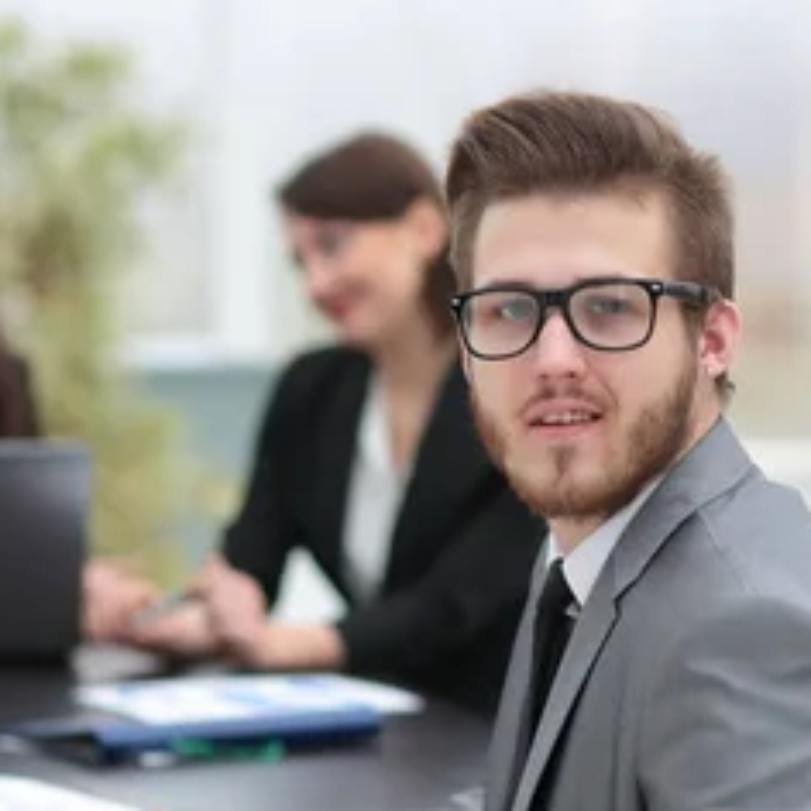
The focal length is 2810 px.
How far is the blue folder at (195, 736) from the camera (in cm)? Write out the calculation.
Opposite edges: (4, 741), (379, 734)
Real size ≈ 38.2 cm
Size in pixels = √((379 - 4)² + (741 - 734)²) = 375 px
Depth = focal length · real size / size in pixels = 2810 · 38.2 / 375 = 286.2 cm
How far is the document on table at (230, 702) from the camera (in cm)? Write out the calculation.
Opposite edges: (79, 704), (402, 691)
Real size ≈ 35.8 cm
Size in pixels = √((402 - 79)² + (704 - 691)²) = 323 px
Depth = focal length · real size / size in pixels = 2810 · 35.8 / 323 = 311.4 cm
